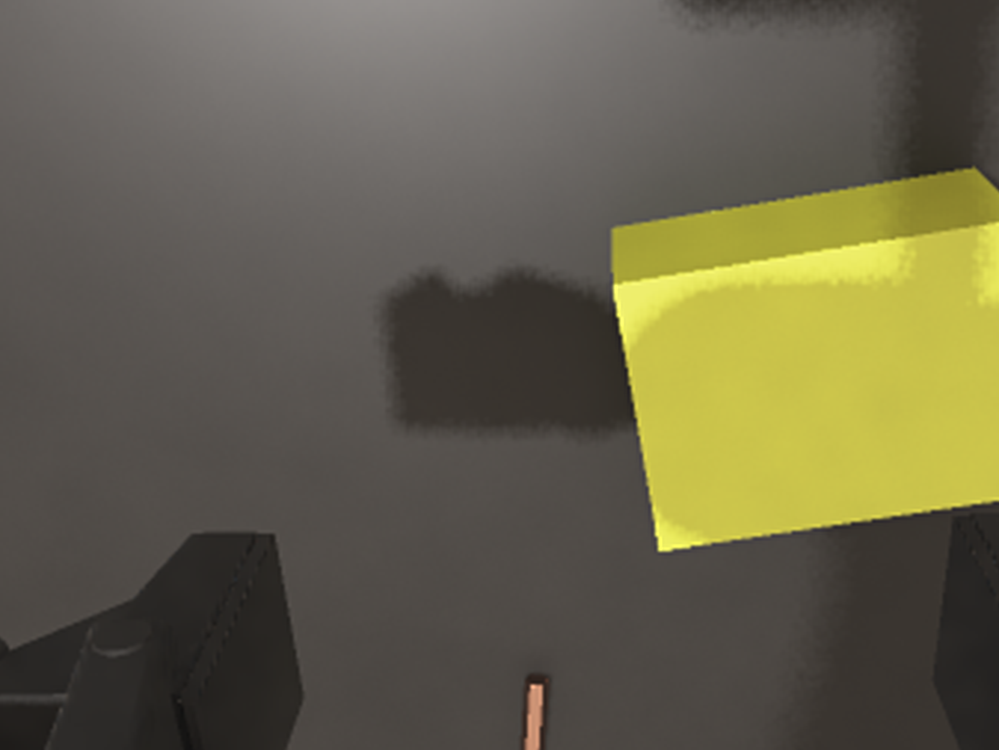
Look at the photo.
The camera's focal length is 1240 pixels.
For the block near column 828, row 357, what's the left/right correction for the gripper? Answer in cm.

3.6 centimeters right, roughly.

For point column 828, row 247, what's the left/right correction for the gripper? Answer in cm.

3.5 centimeters right, roughly.

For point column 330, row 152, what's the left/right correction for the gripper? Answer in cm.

4.8 centimeters left, roughly.

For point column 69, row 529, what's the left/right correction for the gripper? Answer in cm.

11.1 centimeters left, roughly.

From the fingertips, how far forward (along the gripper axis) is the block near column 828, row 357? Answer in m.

0.085 meters in the pointing direction.

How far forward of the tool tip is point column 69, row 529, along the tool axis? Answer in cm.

11.7 centimeters more.

